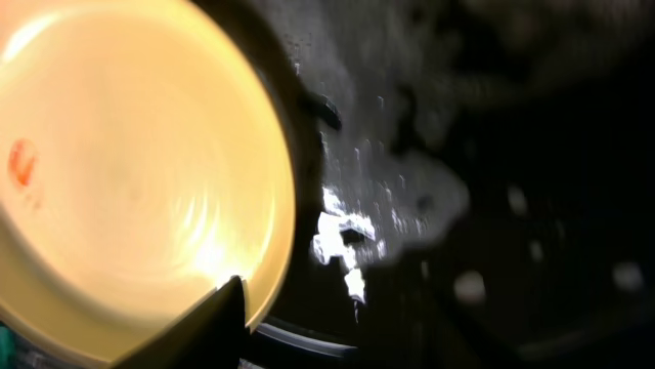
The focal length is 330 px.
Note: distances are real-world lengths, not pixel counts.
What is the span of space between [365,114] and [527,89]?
5.9 cm

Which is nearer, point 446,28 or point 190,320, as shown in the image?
point 190,320

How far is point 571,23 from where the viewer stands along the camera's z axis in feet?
0.356

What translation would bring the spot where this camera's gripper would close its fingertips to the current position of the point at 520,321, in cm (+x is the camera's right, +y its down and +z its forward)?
(8.6, 2.5, 4.9)

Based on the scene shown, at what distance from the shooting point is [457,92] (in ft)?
0.409

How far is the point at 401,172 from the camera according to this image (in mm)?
139

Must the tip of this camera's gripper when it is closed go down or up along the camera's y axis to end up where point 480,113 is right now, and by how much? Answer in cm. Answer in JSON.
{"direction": "up", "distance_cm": 6.1}

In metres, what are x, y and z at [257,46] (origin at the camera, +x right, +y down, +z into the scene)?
(-0.028, -0.058, 0.141)

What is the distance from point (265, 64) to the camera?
0.142m

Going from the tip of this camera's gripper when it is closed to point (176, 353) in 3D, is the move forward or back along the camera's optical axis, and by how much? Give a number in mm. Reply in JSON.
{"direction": "back", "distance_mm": 36}

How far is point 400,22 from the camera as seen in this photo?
0.123m

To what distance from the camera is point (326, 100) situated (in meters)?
0.139

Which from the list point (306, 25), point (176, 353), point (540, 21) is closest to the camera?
point (176, 353)

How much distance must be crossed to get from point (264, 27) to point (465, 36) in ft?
0.258

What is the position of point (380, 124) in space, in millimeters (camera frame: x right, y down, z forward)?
(23, -24, 136)

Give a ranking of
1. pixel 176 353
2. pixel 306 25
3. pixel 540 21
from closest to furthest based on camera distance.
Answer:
pixel 176 353, pixel 540 21, pixel 306 25

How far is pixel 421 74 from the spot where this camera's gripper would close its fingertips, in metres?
0.090

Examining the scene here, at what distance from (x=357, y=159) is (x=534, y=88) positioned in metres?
0.070

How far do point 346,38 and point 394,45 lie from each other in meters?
0.019

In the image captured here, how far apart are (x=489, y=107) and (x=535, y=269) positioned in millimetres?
69

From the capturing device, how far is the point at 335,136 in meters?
0.143

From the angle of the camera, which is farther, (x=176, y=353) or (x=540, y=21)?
(x=540, y=21)

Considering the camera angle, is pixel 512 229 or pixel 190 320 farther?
pixel 512 229

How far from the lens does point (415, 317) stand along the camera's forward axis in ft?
0.515

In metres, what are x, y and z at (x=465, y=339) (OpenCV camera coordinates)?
(0.027, 0.030, 0.064)

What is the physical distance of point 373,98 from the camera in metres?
0.134
